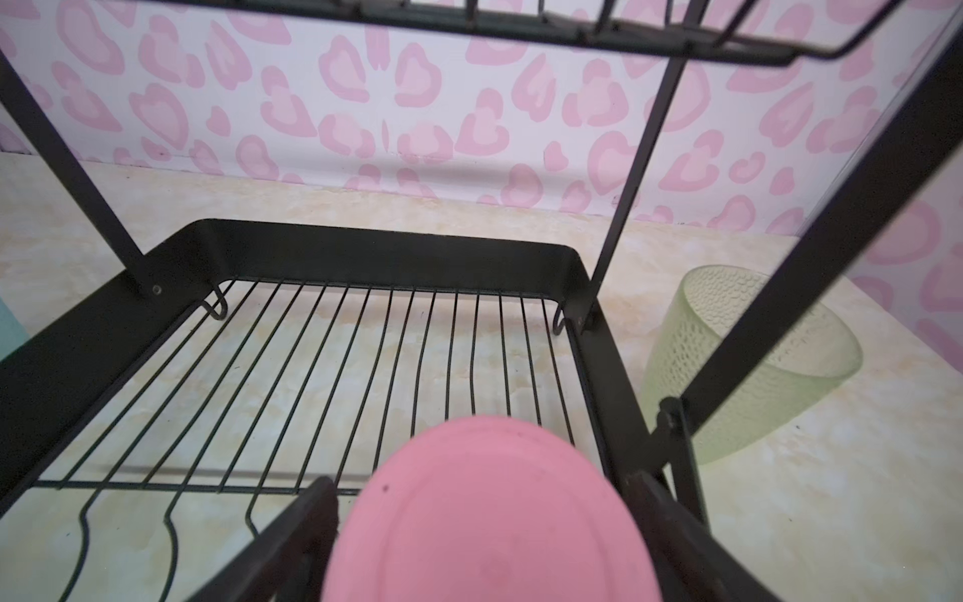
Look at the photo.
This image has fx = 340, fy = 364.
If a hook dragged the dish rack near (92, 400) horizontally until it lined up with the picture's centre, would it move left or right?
Right
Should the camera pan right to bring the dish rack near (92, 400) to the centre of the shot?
No
